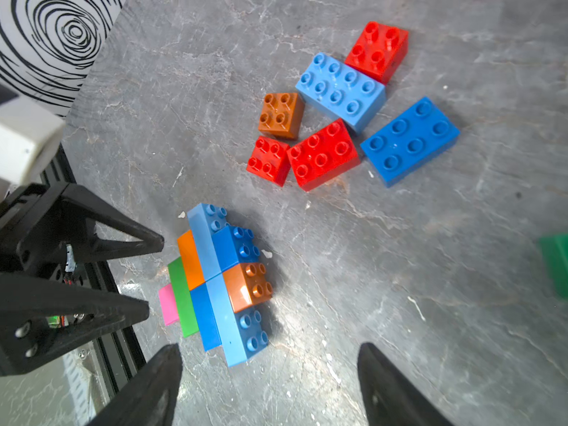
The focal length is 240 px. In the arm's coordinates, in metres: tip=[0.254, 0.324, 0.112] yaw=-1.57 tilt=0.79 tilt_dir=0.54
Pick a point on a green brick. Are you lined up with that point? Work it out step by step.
Green brick: at (176, 271)
Spot straight below the gripper: (331, 314)
Error right in the image ≈ -0.135 m
Error up in the image ≈ 0.028 m
Image right, in the arm's axes = (cos(yaw), sin(yaw)) = (cos(-1.57), sin(-1.57)) = (0.001, -1.000)
Image up, in the arm's axes = (-sin(yaw), cos(yaw)) = (1.000, 0.001)
Move = error right · image right + error up · image up = -0.135 · (0.001, -1.000) + 0.028 · (1.000, 0.001) = (0.028, 0.135) m
Goal = tip + move = (0.254, 0.324) + (0.028, 0.135) = (0.282, 0.459) m
Distance to move = √(0.028² + 0.135²) = 0.138 m
Lined up (within 0.02 m)? 0.138 ≥ 0.02, so no
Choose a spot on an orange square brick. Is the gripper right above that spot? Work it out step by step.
Orange square brick: at (283, 106)
Spot straight below the gripper: (331, 314)
Error right in the image ≈ -0.029 m
Error up in the image ≈ 0.158 m
Image right, in the arm's axes = (cos(yaw), sin(yaw)) = (cos(-1.57), sin(-1.57)) = (0.001, -1.000)
Image up, in the arm's axes = (-sin(yaw), cos(yaw)) = (1.000, 0.001)
Move = error right · image right + error up · image up = -0.029 · (0.001, -1.000) + 0.158 · (1.000, 0.001) = (0.158, 0.029) m
Goal = tip + move = (0.254, 0.324) + (0.158, 0.029) = (0.412, 0.353) m
Distance to move = √(0.158² + 0.029²) = 0.161 m
Lined up (within 0.02 m)? 0.161 ≥ 0.02, so no
